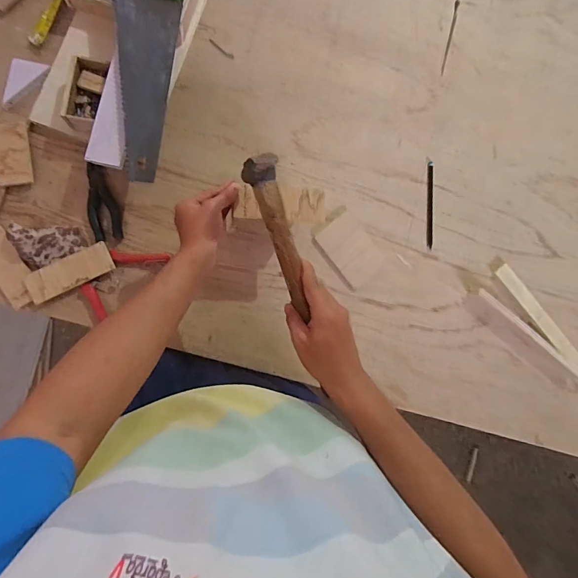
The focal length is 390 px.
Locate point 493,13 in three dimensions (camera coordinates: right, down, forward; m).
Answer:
(0.417, -0.567, 0.772)

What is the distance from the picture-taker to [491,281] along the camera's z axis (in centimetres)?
75.6

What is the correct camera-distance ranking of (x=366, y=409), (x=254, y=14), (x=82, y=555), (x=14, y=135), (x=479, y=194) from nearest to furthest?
1. (x=82, y=555)
2. (x=366, y=409)
3. (x=14, y=135)
4. (x=254, y=14)
5. (x=479, y=194)

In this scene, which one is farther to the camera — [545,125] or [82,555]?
[545,125]

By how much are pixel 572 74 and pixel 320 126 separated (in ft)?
1.824

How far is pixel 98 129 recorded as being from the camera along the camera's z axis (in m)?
0.539

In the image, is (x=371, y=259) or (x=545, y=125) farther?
(x=545, y=125)

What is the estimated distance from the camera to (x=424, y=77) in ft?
2.443

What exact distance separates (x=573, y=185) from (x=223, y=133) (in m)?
0.711

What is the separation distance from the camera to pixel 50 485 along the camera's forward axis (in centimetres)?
27.2

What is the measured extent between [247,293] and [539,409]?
592 millimetres

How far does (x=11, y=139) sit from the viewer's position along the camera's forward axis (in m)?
0.575

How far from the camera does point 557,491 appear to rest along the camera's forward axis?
1.646 m

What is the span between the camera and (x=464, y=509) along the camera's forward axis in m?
0.411

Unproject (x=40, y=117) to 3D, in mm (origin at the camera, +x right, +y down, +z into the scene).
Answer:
(-410, -283, 586)

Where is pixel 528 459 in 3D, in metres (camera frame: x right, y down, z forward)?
(0.909, 0.640, 1.619)

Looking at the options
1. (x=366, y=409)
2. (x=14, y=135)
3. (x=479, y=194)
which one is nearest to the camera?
(x=366, y=409)

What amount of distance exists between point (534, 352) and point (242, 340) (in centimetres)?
54.6

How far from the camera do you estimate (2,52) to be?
0.582 meters

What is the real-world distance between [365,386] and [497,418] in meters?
0.466

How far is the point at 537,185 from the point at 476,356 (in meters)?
0.363

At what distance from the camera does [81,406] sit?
0.346 meters

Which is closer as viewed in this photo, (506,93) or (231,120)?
(231,120)
